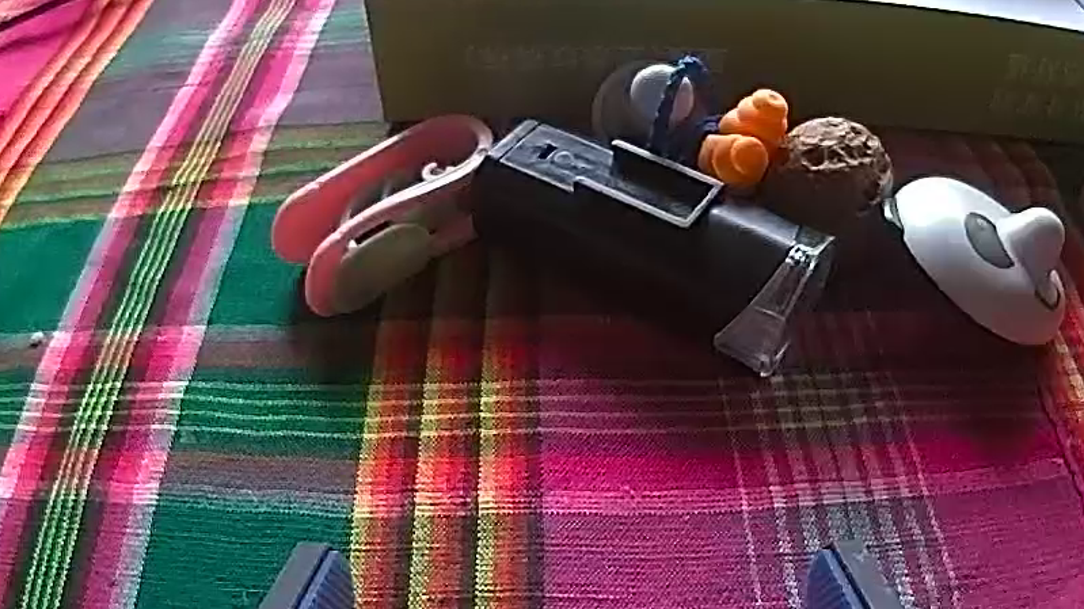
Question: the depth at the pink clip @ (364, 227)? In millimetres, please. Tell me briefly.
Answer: The pink clip @ (364, 227) has a depth from the camera of 150 mm.

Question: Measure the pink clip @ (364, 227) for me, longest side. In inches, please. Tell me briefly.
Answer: The physical length of the pink clip @ (364, 227) comes to roughly 1.6 in.

